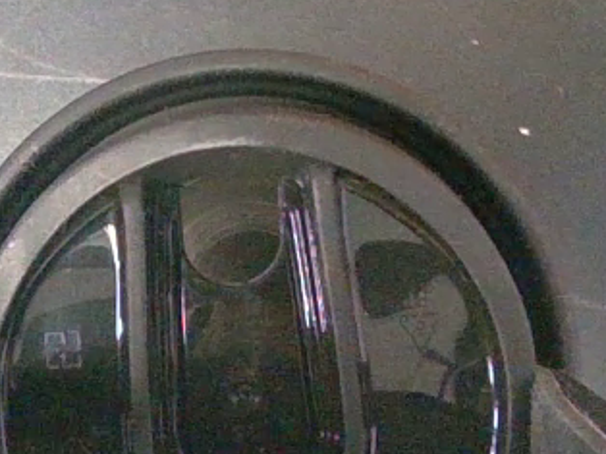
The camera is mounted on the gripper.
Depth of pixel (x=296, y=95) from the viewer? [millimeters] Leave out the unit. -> 105
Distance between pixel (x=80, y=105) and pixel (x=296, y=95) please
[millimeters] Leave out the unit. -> 30
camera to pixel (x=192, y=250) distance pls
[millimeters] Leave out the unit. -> 102
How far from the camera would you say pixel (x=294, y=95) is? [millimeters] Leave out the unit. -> 105
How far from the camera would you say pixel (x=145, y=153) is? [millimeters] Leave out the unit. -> 96
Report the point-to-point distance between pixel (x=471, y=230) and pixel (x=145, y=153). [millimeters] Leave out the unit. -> 43
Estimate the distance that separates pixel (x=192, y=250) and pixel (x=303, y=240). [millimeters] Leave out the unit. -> 15
